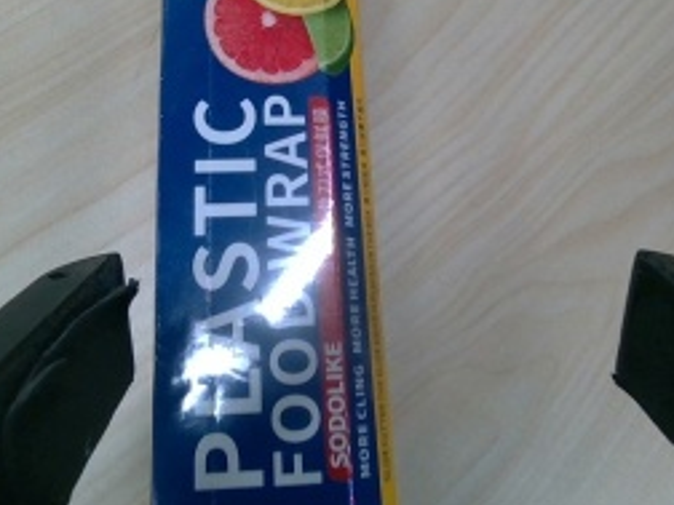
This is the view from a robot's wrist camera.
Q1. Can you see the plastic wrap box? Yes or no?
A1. yes

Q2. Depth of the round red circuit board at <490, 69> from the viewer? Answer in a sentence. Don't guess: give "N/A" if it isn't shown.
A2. N/A

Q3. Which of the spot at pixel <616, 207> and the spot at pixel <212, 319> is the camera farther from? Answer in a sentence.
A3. Seen from the camera, of the spot at pixel <616, 207> and the spot at pixel <212, 319> the further one is the spot at pixel <616, 207>.

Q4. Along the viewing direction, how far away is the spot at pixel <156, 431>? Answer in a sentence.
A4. Along the camera's viewing axis, the spot at pixel <156, 431> is 0.114 m out.

